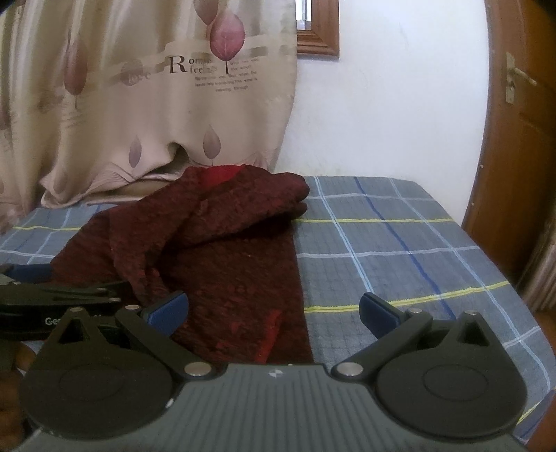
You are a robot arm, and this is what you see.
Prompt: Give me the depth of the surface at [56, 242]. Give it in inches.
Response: It's 15.7 in away.

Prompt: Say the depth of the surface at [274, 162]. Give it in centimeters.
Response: It's roughly 62.6 cm from the lens.

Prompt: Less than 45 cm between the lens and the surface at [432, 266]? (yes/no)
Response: yes

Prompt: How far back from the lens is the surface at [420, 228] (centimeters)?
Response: 44.6 cm, roughly.

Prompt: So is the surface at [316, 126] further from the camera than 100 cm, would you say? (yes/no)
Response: no

